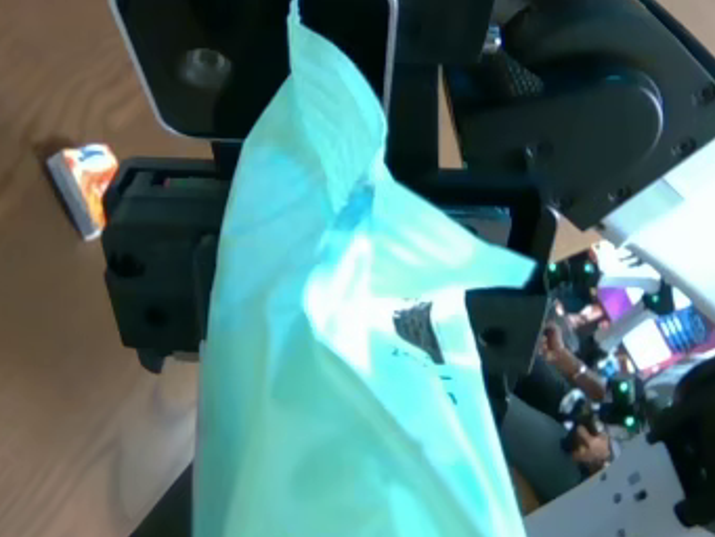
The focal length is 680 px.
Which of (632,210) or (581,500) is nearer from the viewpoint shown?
(632,210)

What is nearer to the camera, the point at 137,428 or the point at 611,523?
the point at 611,523

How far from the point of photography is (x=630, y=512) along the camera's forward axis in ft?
1.245

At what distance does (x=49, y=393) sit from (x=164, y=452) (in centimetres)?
11.6

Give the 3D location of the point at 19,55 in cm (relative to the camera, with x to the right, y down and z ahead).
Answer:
(-29.8, -18.8, 56.6)

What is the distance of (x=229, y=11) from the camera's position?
104mm

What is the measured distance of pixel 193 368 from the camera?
609 millimetres

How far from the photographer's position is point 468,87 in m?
0.200

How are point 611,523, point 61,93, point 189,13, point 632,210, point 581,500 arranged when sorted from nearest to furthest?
point 189,13 < point 632,210 < point 611,523 < point 581,500 < point 61,93

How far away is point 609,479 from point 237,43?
0.365 m

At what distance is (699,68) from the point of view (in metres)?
0.197

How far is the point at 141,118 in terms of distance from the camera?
2.305 feet

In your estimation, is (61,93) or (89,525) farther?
(61,93)

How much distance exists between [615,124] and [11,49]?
54.0cm

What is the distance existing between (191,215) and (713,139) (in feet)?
0.529

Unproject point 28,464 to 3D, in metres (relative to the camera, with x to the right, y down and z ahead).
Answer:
(-0.206, 0.123, 0.412)

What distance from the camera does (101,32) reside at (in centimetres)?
70.6

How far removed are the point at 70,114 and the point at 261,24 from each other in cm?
55.7

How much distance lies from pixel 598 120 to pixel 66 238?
0.446 m

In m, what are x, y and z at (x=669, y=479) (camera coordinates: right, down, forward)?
(0.158, 0.108, 0.369)

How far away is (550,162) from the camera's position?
0.202 metres

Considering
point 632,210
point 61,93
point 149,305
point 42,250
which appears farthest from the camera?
point 61,93

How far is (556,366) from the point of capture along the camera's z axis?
2.063 metres
